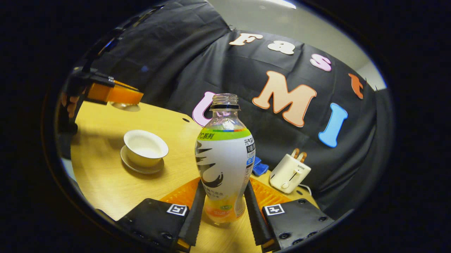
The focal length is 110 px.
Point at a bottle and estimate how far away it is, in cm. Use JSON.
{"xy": [224, 143], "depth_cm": 8.6}
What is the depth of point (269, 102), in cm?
71.3
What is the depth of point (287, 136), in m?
0.672
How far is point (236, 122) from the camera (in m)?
0.102
